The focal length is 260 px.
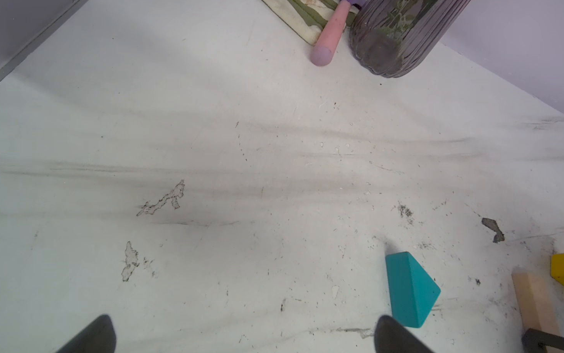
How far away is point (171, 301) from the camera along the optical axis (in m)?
0.19

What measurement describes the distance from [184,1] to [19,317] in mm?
336

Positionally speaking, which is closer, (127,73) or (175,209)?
(175,209)

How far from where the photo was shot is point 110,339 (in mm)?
84

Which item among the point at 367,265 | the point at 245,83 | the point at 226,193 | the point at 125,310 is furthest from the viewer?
the point at 245,83

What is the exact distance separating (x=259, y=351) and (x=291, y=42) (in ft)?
1.07

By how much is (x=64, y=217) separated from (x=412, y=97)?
0.42m

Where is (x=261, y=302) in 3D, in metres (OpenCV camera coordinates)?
(-0.019, 0.099, 0.215)

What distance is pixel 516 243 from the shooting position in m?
0.35

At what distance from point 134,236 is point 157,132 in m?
0.10

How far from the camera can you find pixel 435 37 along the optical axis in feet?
1.13

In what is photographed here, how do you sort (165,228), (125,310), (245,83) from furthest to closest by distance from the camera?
(245,83) → (165,228) → (125,310)

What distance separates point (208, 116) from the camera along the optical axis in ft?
0.86

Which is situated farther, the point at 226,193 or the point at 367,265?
the point at 367,265

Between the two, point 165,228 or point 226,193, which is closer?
point 165,228

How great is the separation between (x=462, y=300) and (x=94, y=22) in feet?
1.54

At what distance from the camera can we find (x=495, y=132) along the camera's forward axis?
0.42 m

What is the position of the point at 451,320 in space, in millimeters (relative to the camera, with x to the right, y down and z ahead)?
(162, 132, 275)

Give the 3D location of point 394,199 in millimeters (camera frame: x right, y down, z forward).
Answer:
(121, 24, 308)

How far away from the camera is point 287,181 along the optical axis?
26.8cm

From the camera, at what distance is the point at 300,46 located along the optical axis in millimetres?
350

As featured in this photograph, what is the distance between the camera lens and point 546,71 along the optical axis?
47.9 centimetres

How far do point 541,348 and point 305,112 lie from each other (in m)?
0.31
